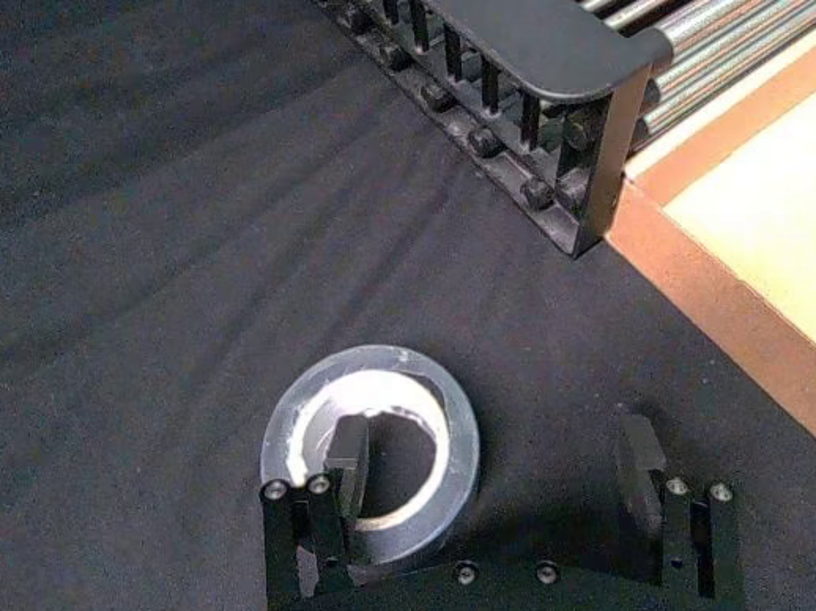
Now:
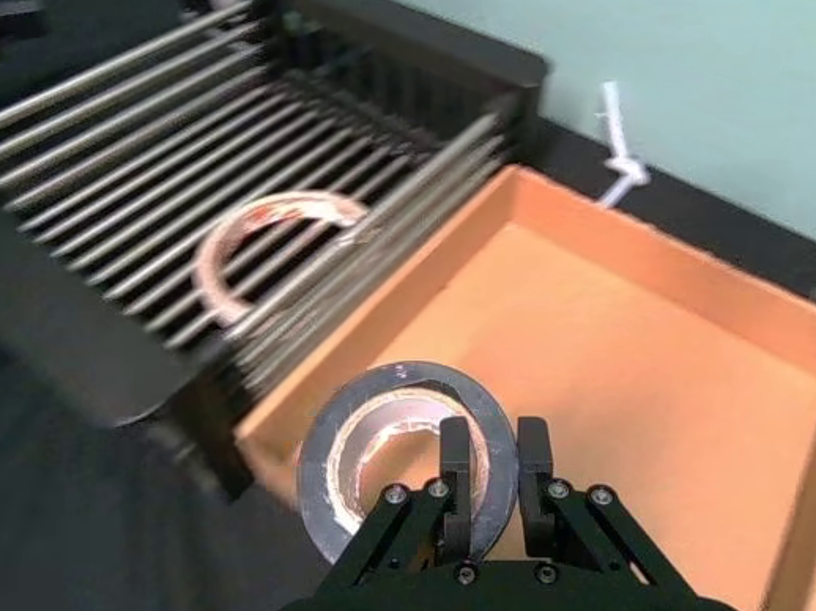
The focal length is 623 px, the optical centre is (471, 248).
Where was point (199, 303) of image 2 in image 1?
hidden
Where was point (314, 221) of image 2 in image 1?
out of view
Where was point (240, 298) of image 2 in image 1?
hidden
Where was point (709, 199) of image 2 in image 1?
out of view
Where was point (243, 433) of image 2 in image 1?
[632, 173]
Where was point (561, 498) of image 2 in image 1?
on the gripper
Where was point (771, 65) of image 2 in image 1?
out of view
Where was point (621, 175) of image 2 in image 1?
out of view
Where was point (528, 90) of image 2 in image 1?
out of view
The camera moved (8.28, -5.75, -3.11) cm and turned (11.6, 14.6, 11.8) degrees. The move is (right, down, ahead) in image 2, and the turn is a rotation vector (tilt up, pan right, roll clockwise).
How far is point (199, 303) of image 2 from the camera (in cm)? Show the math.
Same point in image 1: hidden, so can't triangulate
Estimated depth ≈ 31.4 cm
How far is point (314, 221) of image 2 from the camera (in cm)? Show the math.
Same point in image 1: out of view, so can't triangulate
Estimated depth ≈ 35.1 cm
